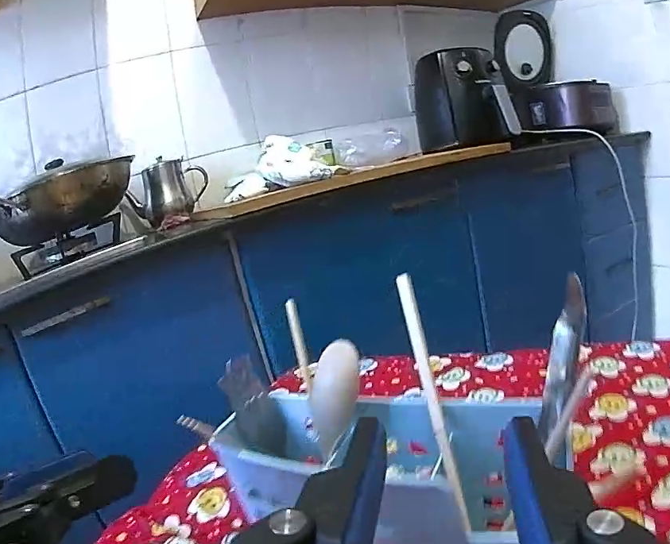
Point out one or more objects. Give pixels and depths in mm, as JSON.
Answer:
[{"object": "white spoon", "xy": [335, 392], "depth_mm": 249}, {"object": "light blue utensil holder", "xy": [409, 499], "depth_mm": 193}, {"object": "metal blade", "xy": [564, 345], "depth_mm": 201}]

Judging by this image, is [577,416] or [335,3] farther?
[335,3]

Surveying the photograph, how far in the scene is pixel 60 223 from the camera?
0.783 meters

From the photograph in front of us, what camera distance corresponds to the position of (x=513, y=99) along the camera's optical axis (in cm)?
130.0

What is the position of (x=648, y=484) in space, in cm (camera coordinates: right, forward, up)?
(19.9, 24.7, -14.0)

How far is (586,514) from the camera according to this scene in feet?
0.221

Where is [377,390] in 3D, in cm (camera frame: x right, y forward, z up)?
(4.4, 50.6, -12.5)

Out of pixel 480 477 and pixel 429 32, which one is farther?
pixel 429 32

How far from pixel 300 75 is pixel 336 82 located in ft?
0.369

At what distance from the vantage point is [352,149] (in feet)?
3.924

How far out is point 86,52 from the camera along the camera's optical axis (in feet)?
3.392

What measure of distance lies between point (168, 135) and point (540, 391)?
3.520 ft

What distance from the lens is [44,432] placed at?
2.056 ft

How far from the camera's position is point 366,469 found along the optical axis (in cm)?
9.4

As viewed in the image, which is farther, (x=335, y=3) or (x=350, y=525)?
(x=335, y=3)

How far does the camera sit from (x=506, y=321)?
1038 millimetres

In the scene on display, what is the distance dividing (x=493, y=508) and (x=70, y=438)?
656 millimetres

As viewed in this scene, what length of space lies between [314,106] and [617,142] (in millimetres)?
864
